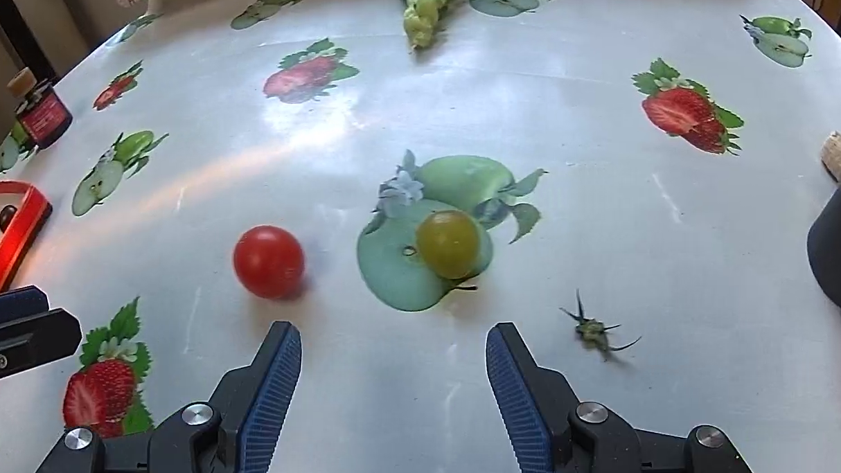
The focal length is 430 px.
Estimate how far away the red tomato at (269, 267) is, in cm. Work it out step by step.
True size ≈ 3.1 cm
Edges: (269, 225), (269, 299)
Apparent size = 299 - 225 = 74 px
Depth = focal length · true size / apparent size = 430 · 3.1 / 74 = 18.0 cm
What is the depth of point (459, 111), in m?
0.24
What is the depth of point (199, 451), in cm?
6.7
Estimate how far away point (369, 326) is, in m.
0.17
